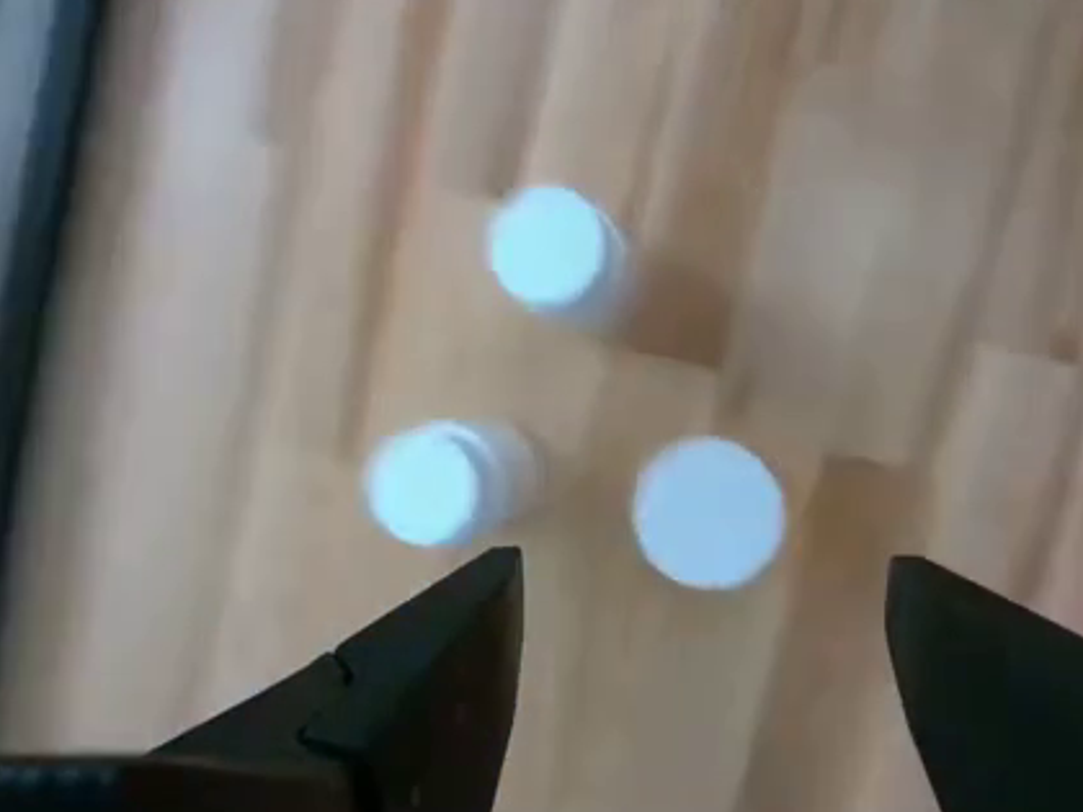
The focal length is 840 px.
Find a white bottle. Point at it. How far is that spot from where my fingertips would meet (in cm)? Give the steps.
Where the fingertips would meet: at (721, 601), depth ≈ 11.0 cm
White bottle: at (457, 473), depth ≈ 25.3 cm
Forward = object depth - fingertip depth = 25.3 - 11.0 = 14.3 cm
Right of the fingertips ≈ -6.6 cm
Down from the fingertips ≈ -1.4 cm
Total distance = √(forward² + right² + down²) = √(14.3² + (-6.6)² + (-1.4)²) = 15.8 cm
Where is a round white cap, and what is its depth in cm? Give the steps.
Location: (707, 506)
Edge pixels: (707, 439), (707, 589)
Size in the image = 589 - 439 = 150 px
Real size ≈ 4.5 cm
Distance = focal length × real size / size in the image = 840 × 4.5 / 150 = 25.2 cm
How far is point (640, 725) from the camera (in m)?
0.321
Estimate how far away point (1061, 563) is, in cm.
30.0
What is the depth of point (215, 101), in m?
0.332
